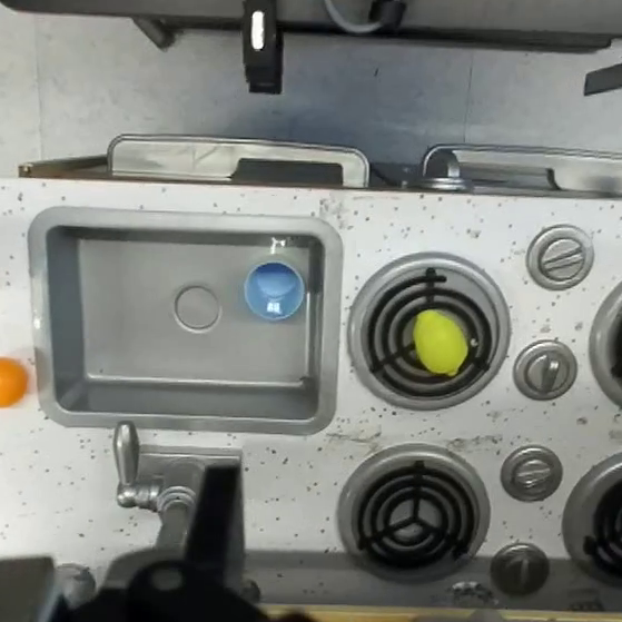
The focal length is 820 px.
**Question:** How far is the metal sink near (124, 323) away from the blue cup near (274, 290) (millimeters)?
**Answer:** Approximately 158 millimeters.

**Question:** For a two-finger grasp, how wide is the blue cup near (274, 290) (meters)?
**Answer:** Around 0.049 meters across.

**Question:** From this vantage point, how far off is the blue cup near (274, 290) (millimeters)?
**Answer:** Somewhere near 653 millimeters.

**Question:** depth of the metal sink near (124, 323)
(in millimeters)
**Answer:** Approximately 726 millimeters.

